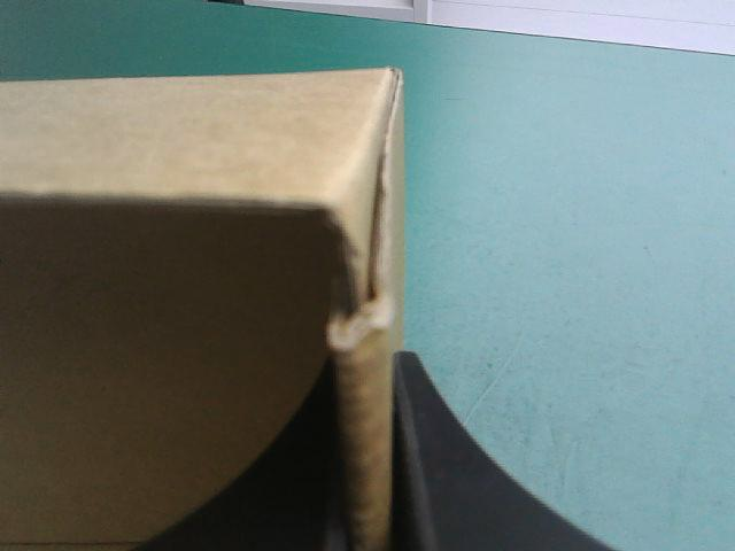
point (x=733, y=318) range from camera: 0.283m
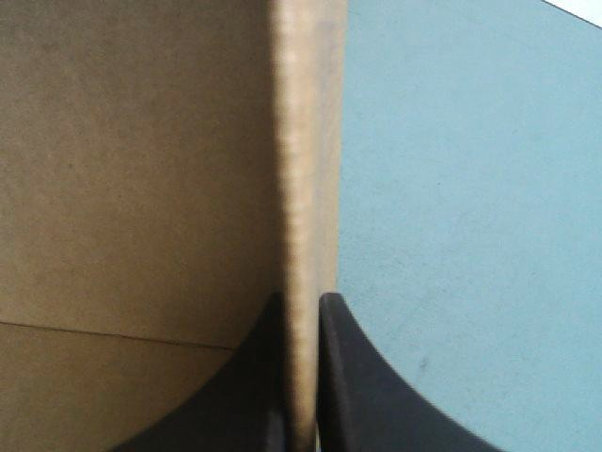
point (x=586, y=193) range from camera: 0.411m
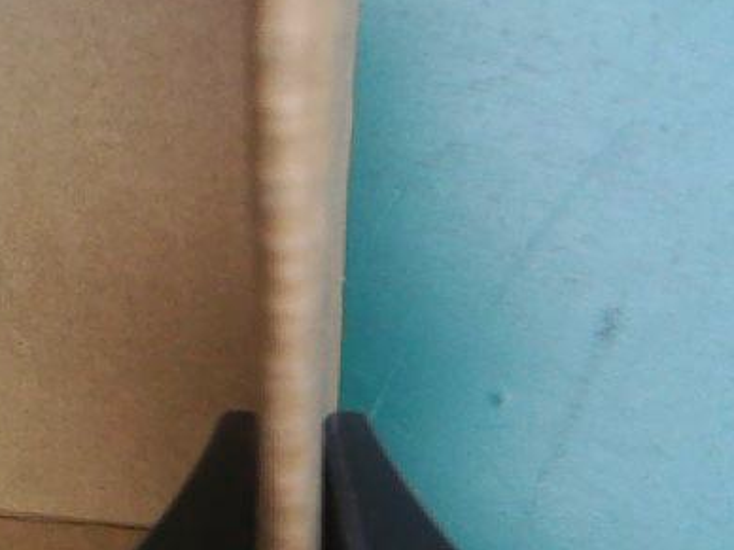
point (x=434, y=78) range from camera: 0.279m
